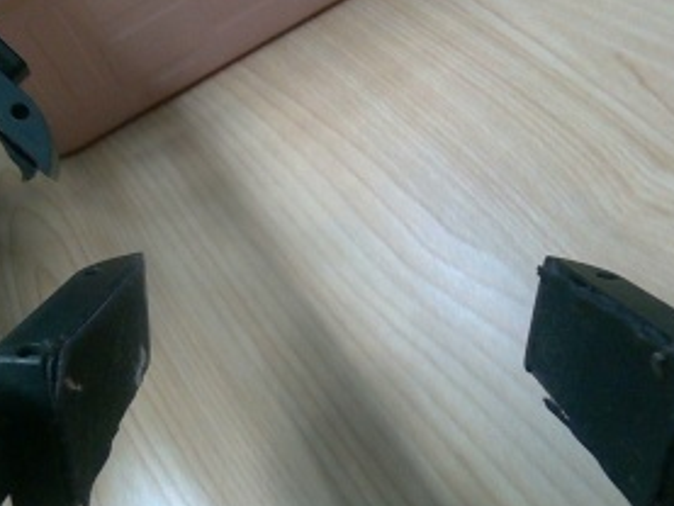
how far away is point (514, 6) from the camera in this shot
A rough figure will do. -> 9 in.
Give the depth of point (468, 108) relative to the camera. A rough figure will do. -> 8 in.
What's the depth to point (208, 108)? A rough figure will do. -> 9 in.
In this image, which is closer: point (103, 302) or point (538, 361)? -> Point (103, 302).
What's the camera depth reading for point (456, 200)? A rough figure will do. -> 7 in.
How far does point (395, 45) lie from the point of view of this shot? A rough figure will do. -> 9 in.
